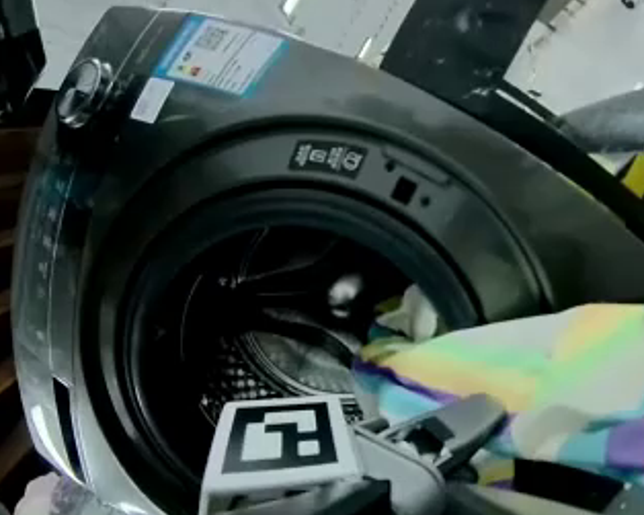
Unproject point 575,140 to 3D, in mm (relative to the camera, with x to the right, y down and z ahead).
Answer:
(721, -405, 734)

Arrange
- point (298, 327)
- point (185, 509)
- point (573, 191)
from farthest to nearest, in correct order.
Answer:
point (298, 327)
point (185, 509)
point (573, 191)

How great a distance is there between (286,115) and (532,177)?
0.679 ft

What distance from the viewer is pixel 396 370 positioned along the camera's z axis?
282mm

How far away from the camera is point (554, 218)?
22.5 centimetres

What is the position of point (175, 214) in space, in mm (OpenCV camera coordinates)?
(-126, -39, 277)

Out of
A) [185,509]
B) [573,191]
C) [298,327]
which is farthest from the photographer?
[298,327]

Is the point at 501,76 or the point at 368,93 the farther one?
the point at 501,76

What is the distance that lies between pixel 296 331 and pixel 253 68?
1.849 ft

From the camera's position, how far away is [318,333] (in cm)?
70.6

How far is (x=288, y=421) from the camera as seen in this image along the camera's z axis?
0.474ft

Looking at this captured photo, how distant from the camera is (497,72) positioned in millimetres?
344

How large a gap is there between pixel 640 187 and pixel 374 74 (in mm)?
533

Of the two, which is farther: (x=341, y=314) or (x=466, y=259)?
(x=341, y=314)

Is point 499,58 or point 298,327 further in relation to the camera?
point 298,327

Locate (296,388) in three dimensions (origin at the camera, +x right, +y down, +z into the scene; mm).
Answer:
(-74, 311, 723)

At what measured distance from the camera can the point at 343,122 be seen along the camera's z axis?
0.24 metres

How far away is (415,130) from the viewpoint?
23.9 cm

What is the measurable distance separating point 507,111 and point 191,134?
365 millimetres

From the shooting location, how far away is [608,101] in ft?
2.05

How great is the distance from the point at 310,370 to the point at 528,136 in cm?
65.4

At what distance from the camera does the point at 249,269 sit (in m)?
0.75

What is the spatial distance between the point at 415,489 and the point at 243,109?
0.911 ft
